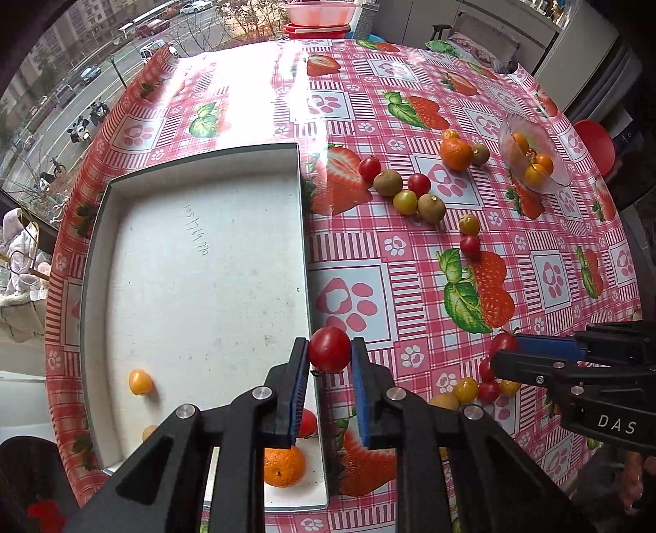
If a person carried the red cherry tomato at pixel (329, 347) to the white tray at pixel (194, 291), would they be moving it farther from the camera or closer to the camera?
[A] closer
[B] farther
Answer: B
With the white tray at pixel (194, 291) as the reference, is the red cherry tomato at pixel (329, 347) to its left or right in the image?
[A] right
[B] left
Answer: A
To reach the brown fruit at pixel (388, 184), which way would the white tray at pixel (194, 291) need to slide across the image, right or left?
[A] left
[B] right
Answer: B
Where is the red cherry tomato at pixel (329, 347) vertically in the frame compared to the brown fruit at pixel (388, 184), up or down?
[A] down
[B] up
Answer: A
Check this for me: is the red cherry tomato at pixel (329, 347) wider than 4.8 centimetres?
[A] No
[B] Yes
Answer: A
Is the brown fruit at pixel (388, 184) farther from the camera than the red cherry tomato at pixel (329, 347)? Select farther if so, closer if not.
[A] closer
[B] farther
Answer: B
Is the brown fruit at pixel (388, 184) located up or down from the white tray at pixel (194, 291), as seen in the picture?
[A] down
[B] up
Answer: B
